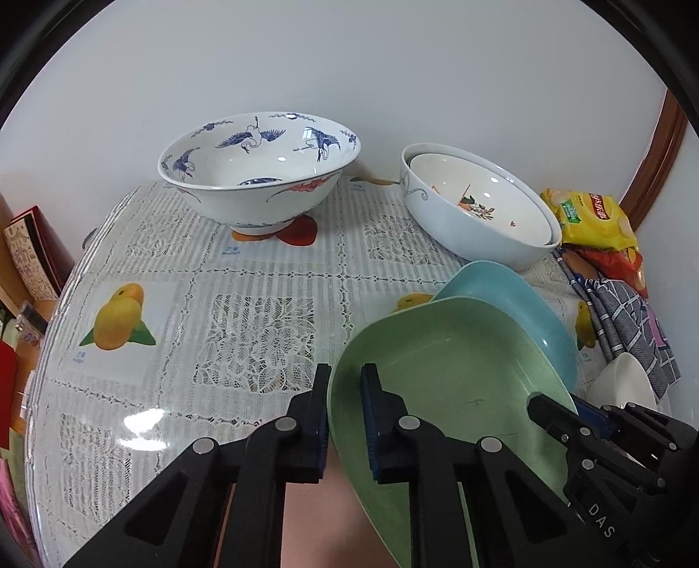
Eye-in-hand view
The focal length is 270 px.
the point at (174, 315) vs the point at (488, 511) nearer = The point at (488, 511)
the point at (334, 143) vs the point at (249, 346) farther = The point at (334, 143)
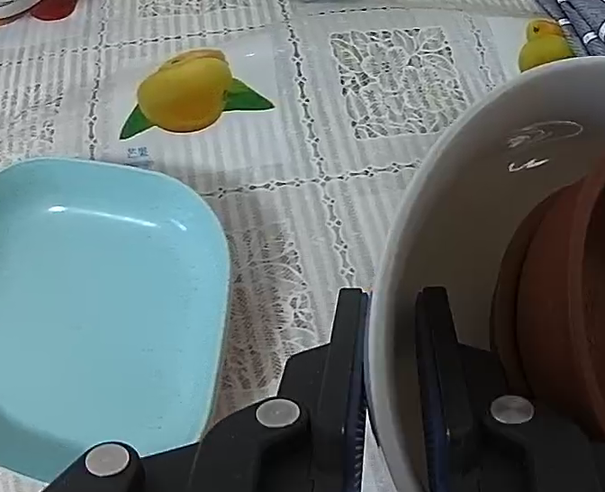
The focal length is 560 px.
the point at (17, 429) vs the point at (583, 396) nearer = The point at (583, 396)
the point at (489, 461) vs the point at (315, 331) farther = The point at (315, 331)
